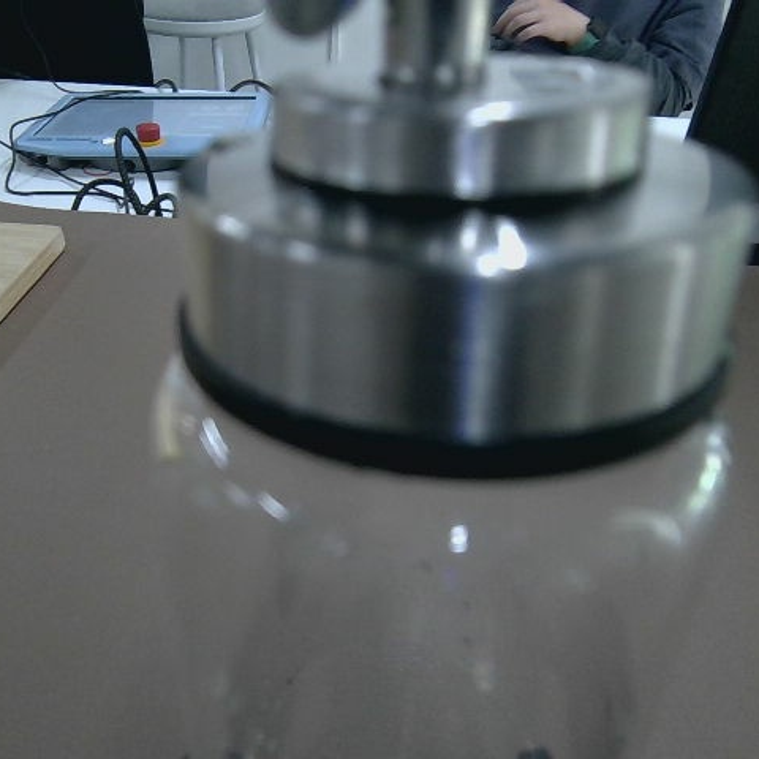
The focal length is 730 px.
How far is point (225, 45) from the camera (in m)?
2.007
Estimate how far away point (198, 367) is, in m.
0.390
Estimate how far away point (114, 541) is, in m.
0.294
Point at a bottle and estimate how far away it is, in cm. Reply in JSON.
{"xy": [432, 612], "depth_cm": 27.3}
